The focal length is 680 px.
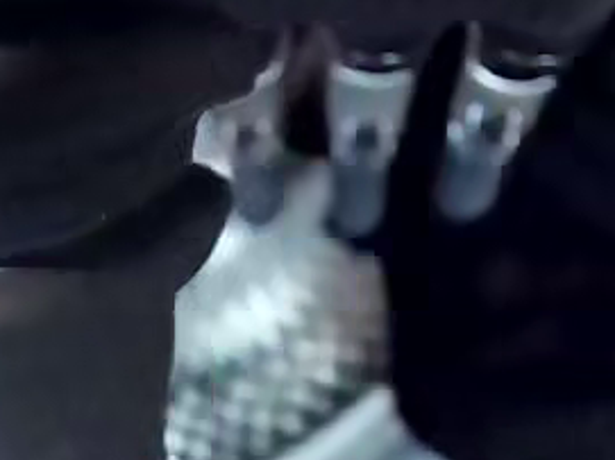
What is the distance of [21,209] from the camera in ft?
0.180

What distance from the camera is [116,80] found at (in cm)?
5.5

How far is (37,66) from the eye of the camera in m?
0.050

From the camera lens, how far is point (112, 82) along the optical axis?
0.055m

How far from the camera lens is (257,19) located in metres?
0.074

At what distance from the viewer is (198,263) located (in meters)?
0.075

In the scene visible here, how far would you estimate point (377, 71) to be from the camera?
14.4cm

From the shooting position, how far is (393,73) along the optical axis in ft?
0.476

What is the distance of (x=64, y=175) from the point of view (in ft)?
0.185
